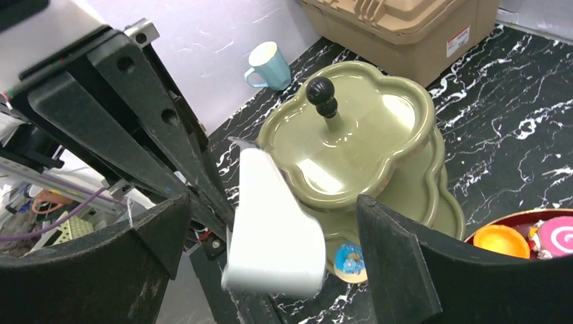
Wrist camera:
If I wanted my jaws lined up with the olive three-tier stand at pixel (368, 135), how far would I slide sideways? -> 100 mm to the right.
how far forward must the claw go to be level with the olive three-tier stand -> 150 mm.
